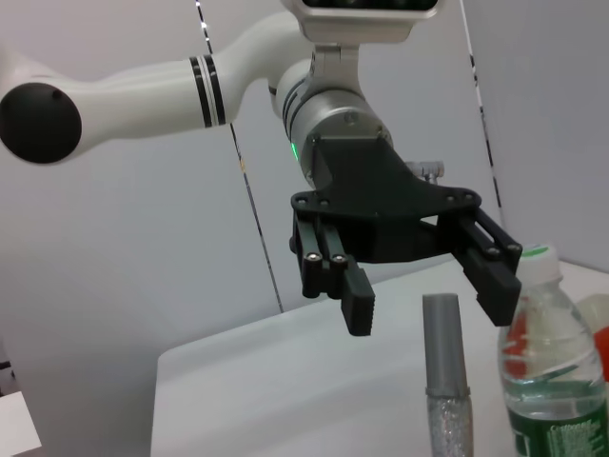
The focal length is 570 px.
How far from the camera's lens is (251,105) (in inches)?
35.03

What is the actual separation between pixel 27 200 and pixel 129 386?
317 millimetres

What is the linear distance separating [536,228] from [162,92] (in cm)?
63.6

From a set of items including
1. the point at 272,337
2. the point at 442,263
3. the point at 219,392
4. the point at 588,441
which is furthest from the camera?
the point at 442,263

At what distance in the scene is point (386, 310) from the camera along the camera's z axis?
0.819 metres

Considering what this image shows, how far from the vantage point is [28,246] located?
843 mm

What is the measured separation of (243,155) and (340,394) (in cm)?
43.4

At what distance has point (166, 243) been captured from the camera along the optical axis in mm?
888

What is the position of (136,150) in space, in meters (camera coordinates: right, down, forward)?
(-0.259, -0.118, 0.861)

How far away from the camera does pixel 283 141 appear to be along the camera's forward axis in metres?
0.905

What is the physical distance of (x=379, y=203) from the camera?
0.290m

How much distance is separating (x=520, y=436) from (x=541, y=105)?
1.809ft

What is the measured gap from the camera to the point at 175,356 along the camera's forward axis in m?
0.844

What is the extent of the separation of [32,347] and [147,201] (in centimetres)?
27.2

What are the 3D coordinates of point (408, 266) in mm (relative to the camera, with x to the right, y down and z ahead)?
(165, 61, 973)

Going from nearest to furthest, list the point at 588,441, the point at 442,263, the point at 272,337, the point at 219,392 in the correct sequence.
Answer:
the point at 588,441 < the point at 219,392 < the point at 272,337 < the point at 442,263

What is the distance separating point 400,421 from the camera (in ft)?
1.731

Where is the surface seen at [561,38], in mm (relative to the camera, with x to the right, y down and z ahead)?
(307, -234, 712)

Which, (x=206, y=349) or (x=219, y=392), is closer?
(x=219, y=392)

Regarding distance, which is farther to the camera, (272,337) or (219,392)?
(272,337)

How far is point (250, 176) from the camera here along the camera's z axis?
0.907 metres

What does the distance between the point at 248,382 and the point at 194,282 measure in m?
0.259

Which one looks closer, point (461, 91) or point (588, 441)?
point (588, 441)
